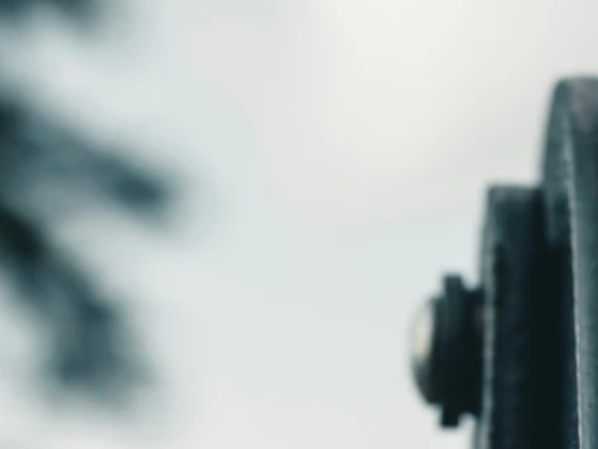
Length of the bolt head near [450, 350]? -> 0.024 meters.
